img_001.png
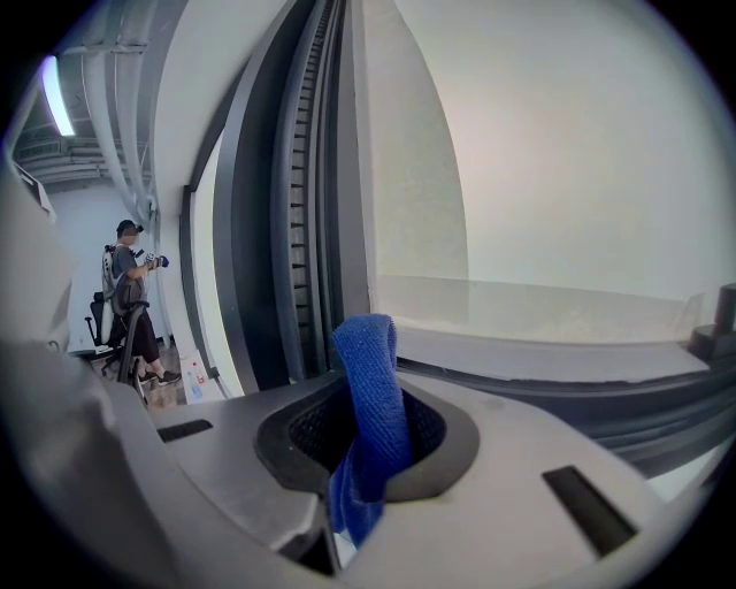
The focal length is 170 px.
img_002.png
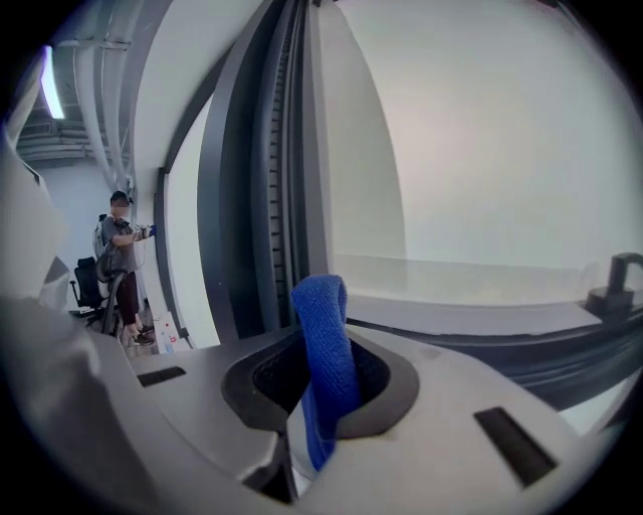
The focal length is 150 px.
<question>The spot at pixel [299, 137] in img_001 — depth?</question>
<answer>approx. 10.4 centimeters</answer>
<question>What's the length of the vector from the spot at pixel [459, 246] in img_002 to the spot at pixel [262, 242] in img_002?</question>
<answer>approx. 18.8 centimeters</answer>
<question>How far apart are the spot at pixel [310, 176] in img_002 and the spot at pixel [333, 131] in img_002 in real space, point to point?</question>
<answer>approx. 8.5 centimeters</answer>
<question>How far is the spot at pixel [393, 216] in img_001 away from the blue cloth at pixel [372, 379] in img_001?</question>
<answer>approx. 13.7 centimeters</answer>
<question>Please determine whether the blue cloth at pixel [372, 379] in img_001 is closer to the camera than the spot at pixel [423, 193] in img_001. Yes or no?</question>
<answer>yes</answer>
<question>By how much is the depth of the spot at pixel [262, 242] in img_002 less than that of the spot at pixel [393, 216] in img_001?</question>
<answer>2.4 centimeters</answer>
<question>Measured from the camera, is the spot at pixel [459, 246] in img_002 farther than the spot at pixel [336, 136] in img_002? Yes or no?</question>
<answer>no</answer>
